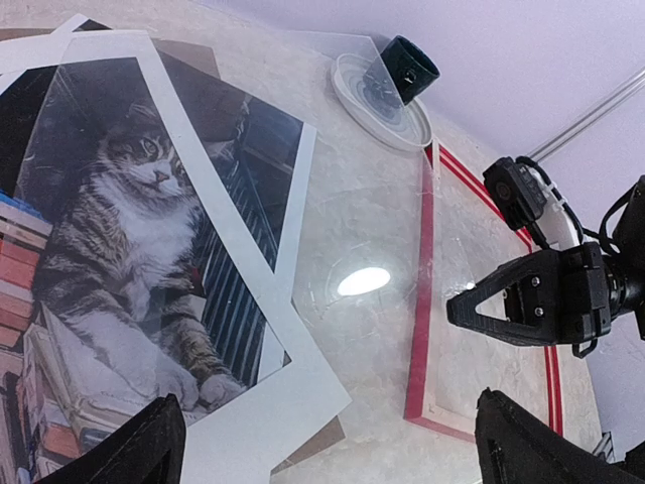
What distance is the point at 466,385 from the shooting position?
1.094ft

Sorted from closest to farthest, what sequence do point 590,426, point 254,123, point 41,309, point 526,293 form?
point 41,309
point 526,293
point 254,123
point 590,426

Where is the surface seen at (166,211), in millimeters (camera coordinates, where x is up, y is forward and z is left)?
(22, 233, 110)

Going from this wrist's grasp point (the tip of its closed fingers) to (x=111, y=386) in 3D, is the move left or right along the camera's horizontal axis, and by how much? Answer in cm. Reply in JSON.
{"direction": "left", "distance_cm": 11.8}

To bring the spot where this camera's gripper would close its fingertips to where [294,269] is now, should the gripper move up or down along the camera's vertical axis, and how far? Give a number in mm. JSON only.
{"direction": "up", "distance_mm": 30}

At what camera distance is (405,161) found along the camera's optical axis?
475mm

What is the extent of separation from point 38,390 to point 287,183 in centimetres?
25.1

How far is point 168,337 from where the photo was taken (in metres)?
0.20

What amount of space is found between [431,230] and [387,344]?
0.16 metres

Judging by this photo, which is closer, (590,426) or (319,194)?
(319,194)

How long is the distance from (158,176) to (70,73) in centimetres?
13.7

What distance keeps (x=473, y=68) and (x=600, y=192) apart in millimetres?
467

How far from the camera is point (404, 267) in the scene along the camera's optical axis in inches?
14.27

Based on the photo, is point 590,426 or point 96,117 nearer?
point 96,117

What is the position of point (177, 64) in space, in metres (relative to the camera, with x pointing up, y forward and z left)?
(0.178, 0.305, 0.146)

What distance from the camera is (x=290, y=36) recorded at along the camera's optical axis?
0.48 metres

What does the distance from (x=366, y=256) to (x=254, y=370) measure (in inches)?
6.40

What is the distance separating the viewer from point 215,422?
0.605 ft

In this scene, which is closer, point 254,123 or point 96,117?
point 96,117

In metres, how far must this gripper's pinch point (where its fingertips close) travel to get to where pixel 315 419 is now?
0.14

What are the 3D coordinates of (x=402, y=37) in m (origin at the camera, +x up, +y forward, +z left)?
(0.313, 0.474, -0.121)

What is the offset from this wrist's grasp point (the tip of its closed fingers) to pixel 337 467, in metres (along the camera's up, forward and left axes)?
(-0.107, 0.122, -0.008)

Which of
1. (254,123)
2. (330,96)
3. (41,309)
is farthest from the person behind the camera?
(330,96)

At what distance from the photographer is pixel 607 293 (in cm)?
19.3

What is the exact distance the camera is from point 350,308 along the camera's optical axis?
0.957 ft

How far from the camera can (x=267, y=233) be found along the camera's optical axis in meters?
0.27

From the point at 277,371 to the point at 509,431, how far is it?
0.17 meters
